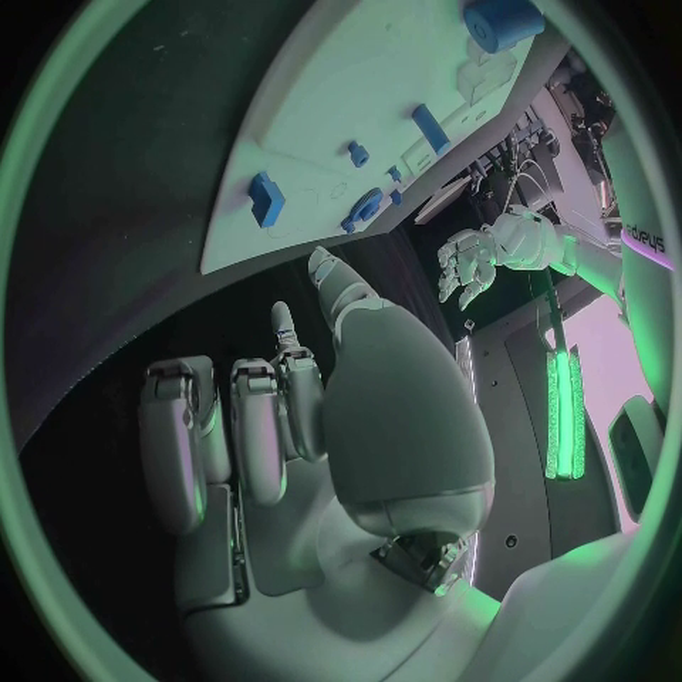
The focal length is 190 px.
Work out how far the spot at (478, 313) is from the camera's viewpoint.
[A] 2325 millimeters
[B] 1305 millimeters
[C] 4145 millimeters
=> [A]
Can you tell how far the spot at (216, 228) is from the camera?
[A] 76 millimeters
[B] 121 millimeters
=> [B]
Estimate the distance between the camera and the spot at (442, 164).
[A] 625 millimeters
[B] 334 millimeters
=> [B]
